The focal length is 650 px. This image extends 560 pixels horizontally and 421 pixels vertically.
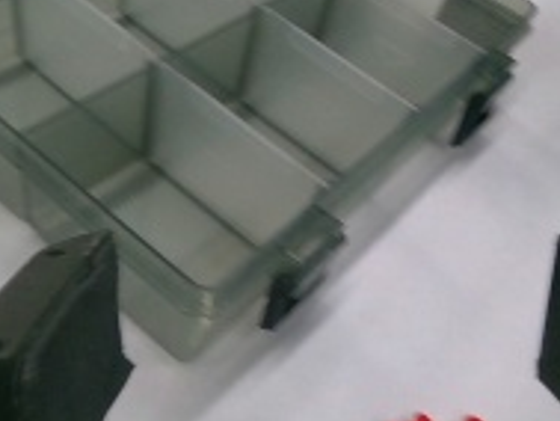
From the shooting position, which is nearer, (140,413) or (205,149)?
(140,413)

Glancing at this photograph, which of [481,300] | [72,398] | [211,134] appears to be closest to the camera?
[72,398]

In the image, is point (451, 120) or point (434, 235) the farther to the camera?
point (451, 120)

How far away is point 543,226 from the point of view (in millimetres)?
245

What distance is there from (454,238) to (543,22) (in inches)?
6.66

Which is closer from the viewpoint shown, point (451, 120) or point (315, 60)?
point (315, 60)

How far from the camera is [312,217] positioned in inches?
6.59

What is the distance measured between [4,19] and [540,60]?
0.781ft

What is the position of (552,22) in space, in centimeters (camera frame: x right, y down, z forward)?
(14.0, -9.6, 34.2)

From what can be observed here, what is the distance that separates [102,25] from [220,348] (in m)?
0.103

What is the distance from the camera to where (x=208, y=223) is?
0.679ft

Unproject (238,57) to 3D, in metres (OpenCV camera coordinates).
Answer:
(-0.014, -0.052, 0.226)

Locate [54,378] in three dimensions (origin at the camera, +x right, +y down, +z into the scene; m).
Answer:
(-0.026, 0.020, 0.073)

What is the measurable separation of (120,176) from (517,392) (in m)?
0.142

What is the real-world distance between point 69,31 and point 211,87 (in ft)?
0.160

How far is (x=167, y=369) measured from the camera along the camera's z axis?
0.564 feet

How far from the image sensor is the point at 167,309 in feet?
0.529

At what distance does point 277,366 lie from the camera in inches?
7.11

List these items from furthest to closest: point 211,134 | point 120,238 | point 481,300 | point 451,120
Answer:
point 451,120 > point 481,300 > point 211,134 > point 120,238

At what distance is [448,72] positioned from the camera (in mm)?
239

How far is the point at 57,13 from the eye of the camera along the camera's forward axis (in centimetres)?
20.6

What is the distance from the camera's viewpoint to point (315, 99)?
0.223 metres

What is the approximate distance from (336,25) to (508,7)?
6.7 centimetres
